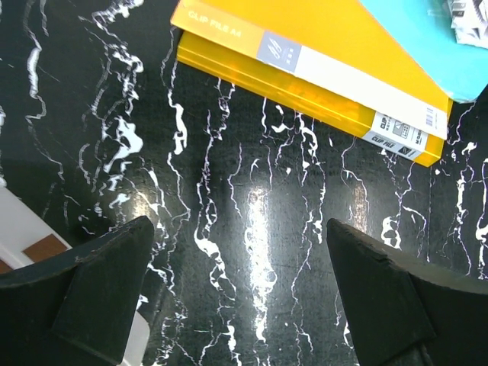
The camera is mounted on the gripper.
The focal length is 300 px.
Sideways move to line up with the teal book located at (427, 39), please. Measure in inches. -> 8.3in right or so.
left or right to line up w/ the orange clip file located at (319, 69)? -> Right, as far as I can tell.
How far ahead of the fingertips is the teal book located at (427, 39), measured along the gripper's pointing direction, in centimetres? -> Roughly 26.8cm.
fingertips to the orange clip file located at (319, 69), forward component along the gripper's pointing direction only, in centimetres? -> 20.6cm along the approach axis.
